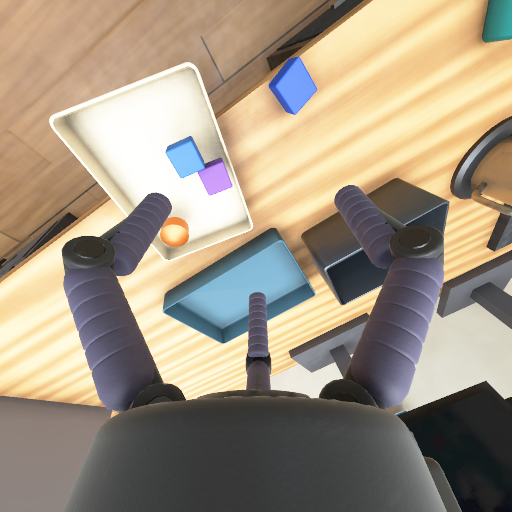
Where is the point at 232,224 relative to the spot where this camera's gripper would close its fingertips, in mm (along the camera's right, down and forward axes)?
(-38, -43, 210)

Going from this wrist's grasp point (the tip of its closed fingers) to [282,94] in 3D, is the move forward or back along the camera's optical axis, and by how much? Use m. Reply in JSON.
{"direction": "forward", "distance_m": 0.093}

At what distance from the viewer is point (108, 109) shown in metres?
0.217

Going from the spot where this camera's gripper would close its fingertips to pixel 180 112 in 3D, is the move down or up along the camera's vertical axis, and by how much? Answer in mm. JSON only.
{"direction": "up", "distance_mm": 155}

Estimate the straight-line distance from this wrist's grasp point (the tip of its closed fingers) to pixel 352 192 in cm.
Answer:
6.1

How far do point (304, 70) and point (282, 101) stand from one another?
3.4 cm

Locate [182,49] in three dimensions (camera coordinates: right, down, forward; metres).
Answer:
(-0.256, -0.720, 0.710)

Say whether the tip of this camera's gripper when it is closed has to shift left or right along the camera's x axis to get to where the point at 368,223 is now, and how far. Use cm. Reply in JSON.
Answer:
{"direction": "right", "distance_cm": 4.5}

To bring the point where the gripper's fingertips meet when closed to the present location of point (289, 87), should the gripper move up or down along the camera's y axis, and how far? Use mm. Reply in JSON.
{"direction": "up", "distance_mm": 172}

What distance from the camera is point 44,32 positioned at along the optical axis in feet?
2.037

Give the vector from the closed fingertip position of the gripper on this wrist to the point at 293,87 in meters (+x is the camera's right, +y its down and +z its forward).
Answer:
(0.042, -0.173, 0.091)

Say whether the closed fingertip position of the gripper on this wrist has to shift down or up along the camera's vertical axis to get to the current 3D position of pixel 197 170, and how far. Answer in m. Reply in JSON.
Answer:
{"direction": "up", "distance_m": 0.084}

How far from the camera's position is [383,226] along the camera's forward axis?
0.248ft

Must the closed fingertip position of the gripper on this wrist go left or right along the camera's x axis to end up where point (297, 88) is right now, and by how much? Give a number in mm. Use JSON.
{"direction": "right", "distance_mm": 46}

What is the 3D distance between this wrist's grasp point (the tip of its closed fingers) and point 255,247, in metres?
0.222

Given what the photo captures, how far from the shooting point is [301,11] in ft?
2.359

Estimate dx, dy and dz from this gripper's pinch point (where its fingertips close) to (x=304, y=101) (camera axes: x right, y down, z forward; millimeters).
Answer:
(56, -166, 102)

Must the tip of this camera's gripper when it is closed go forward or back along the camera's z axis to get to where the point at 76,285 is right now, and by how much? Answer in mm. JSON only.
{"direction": "back", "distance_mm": 69}

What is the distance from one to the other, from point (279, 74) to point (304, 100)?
0.124ft

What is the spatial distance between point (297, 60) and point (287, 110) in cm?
4.6
